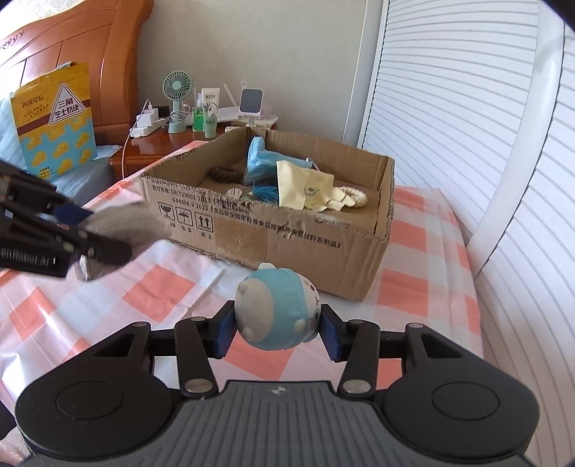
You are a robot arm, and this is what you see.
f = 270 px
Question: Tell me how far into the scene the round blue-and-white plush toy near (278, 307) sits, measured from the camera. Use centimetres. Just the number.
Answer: 11.7

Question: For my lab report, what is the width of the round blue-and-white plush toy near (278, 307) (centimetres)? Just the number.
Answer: 4.0

